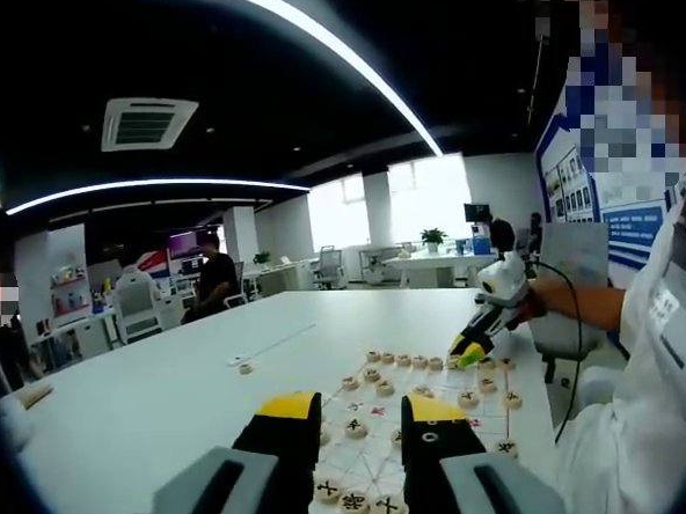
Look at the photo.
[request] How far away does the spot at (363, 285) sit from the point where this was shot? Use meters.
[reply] The spot at (363, 285) sits about 5.03 m away.
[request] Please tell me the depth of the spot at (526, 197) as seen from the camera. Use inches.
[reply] Estimated at 138 in.
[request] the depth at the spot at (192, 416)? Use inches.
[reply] 11 in or so.
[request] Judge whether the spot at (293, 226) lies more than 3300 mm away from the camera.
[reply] Yep
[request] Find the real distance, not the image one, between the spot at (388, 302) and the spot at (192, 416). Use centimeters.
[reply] I'd say 70 cm.
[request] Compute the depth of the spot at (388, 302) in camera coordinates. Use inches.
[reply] The spot at (388, 302) sits about 33 in away.
